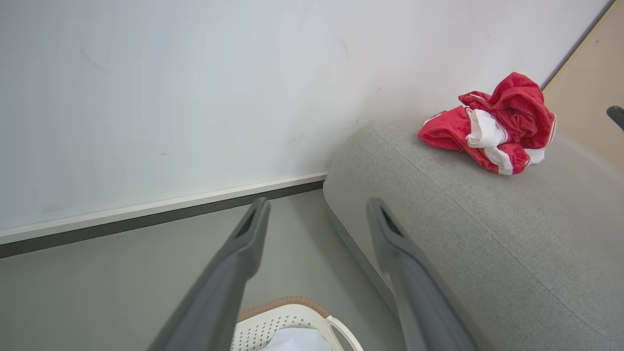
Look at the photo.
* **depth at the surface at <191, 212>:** 597 millimeters.
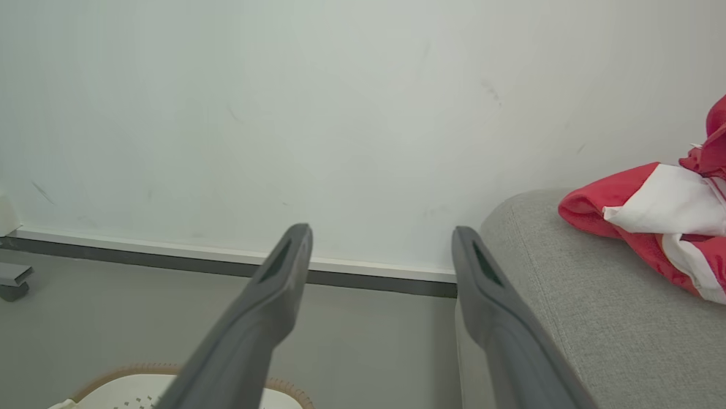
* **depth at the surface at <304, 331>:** 689 millimeters.
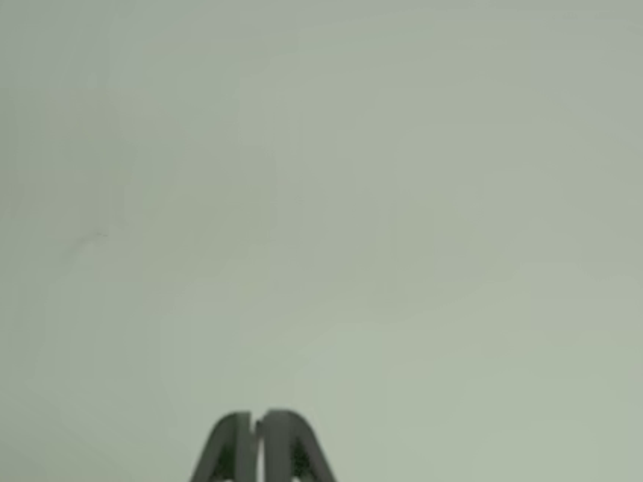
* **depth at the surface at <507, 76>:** 565 millimeters.
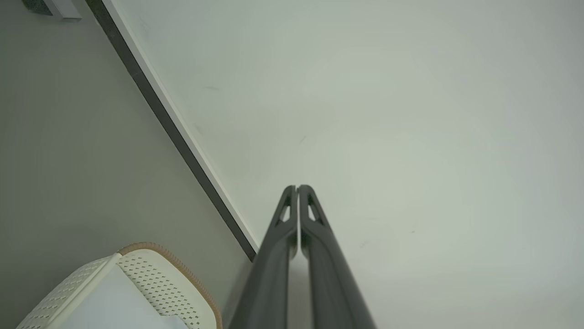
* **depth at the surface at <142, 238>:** 508 millimeters.
